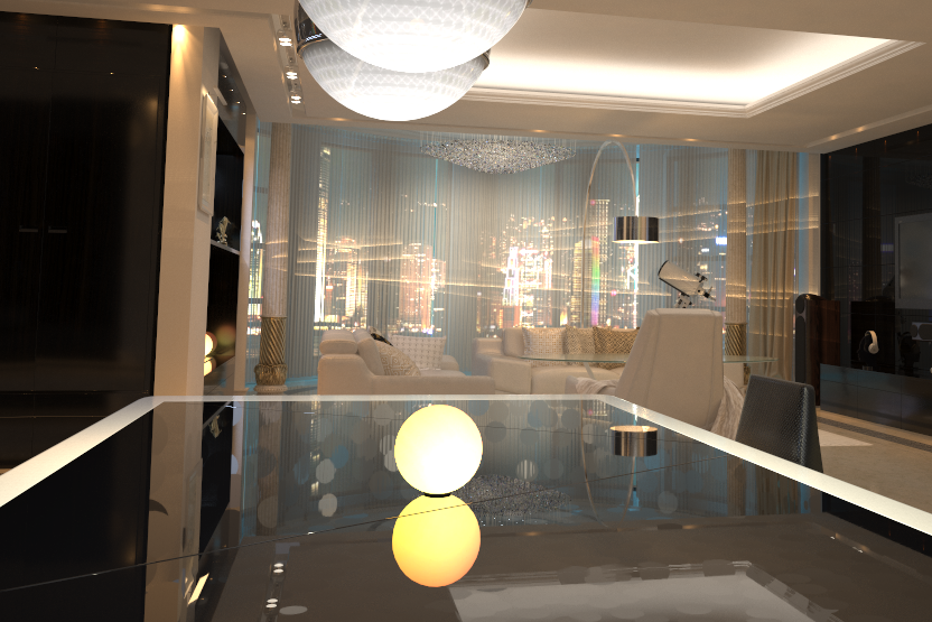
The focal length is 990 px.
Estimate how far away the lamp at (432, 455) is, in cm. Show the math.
Edge pixels: (438, 404), (438, 495)
Real span ≈ 13.1 cm
Span in pixels = 495 − 404 = 91 px
Distance = focal length × real span / span in pixels = 990 × 13.1 / 91 = 142.5 cm
